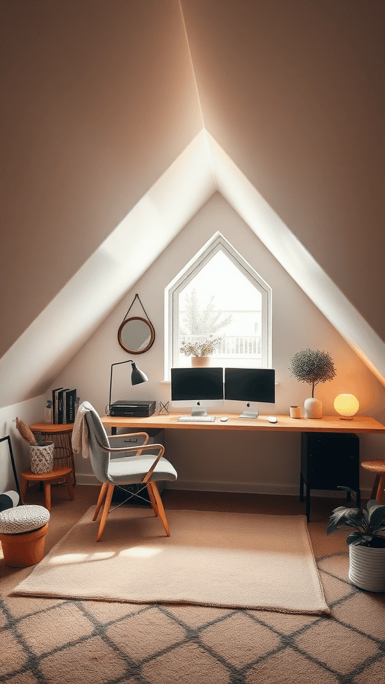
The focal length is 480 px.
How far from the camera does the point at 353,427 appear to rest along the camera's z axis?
380 centimetres

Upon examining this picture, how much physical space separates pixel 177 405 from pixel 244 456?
84 cm

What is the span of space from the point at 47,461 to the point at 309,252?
109 inches

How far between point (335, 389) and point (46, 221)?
3.05 m

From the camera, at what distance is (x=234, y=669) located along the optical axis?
2146 mm

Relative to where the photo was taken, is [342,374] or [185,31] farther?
[342,374]

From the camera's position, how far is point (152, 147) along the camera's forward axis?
272 cm

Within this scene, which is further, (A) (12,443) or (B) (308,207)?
(A) (12,443)

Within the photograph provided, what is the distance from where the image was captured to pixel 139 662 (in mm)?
2188

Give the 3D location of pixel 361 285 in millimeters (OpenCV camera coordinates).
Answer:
(849, -284, 2418)

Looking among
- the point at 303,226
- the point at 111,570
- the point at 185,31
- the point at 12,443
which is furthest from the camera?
the point at 12,443

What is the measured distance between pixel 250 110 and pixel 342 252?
2.54 feet

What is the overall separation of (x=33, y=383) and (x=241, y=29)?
3457 mm

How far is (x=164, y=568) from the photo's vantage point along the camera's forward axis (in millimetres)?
3045

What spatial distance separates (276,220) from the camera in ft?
9.99

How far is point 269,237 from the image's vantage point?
3.86 m

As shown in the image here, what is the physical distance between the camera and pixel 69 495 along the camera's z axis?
4297 millimetres

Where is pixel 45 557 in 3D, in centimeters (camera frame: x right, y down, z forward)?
(-97, 143, 318)

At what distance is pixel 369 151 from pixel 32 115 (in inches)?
46.0

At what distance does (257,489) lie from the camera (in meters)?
4.55

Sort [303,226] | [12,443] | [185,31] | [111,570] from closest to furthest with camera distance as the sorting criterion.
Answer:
[185,31] < [303,226] < [111,570] < [12,443]

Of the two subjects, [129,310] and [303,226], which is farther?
[129,310]

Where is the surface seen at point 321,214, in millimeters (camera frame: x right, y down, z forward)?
(586, -580, 2191)
